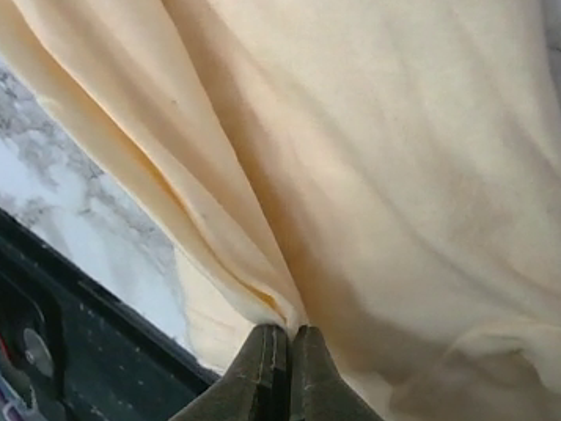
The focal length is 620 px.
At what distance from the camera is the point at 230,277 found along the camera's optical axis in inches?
6.25

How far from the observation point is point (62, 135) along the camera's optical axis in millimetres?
253

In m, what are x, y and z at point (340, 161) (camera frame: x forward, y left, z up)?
(0.149, -0.014, 0.012)

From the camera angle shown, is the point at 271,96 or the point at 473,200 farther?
the point at 271,96

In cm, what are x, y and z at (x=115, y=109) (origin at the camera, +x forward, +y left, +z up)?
(16.3, 4.2, 2.6)

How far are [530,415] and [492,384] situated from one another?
10 mm

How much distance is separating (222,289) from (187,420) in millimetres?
73

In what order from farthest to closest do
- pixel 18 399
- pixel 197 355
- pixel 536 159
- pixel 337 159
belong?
pixel 18 399
pixel 197 355
pixel 337 159
pixel 536 159

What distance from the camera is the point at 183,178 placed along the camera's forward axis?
15.8cm

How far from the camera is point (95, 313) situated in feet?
0.961

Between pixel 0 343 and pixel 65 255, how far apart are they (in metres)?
0.134

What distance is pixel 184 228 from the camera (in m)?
0.163

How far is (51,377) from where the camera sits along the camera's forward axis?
341 millimetres

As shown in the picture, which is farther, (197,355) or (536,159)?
(197,355)

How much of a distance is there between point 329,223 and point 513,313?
0.168 ft

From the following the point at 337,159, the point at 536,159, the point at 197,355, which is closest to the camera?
the point at 536,159

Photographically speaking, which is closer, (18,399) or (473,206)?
(473,206)

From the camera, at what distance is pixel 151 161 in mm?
162

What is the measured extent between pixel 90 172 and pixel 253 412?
0.176m

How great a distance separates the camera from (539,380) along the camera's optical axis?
0.125 metres

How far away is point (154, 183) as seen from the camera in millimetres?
165

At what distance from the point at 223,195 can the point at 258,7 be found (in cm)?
4.7

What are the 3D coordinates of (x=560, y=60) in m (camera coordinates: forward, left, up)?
(0.108, -0.049, 0.026)
